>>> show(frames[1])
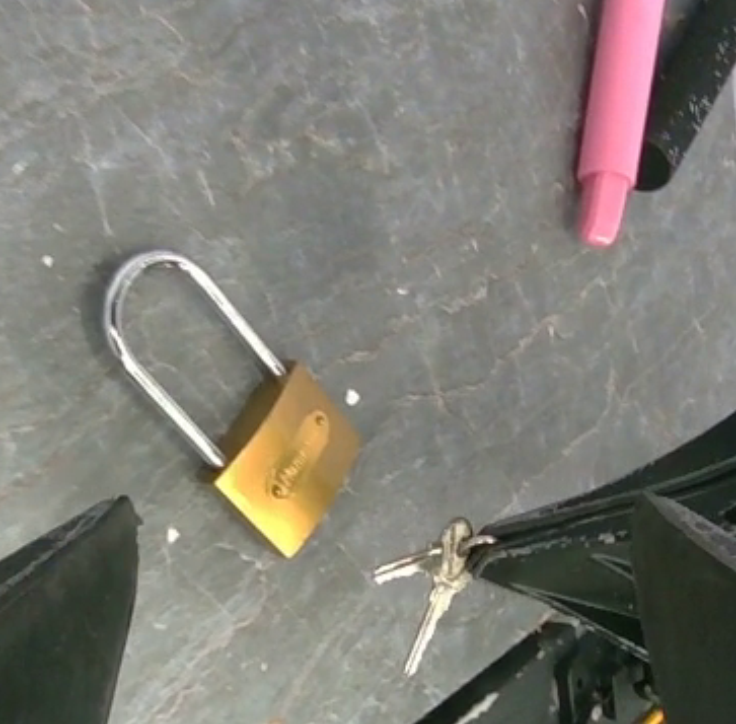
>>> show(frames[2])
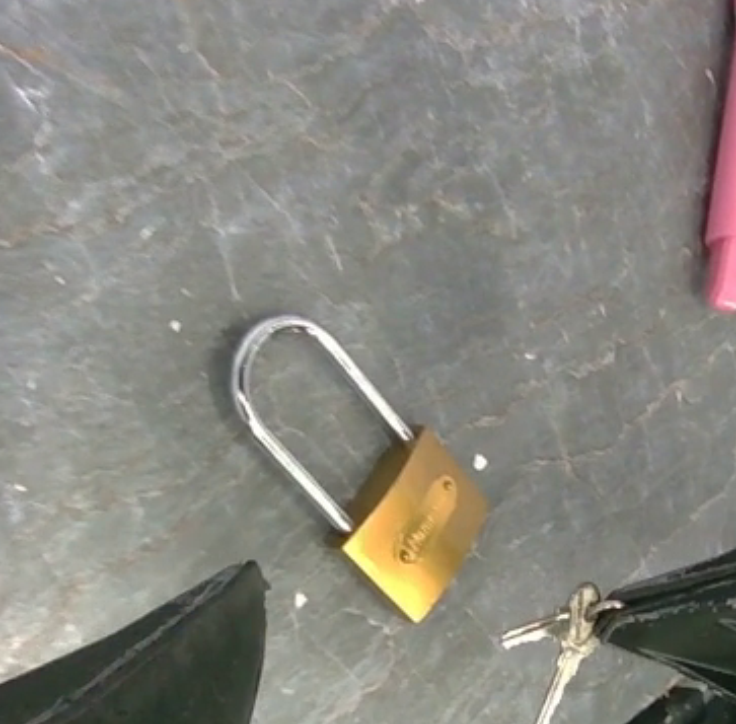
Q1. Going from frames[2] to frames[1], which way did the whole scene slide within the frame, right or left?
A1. left

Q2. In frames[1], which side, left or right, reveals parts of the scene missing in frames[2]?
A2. right

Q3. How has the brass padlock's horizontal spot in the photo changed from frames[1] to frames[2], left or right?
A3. right

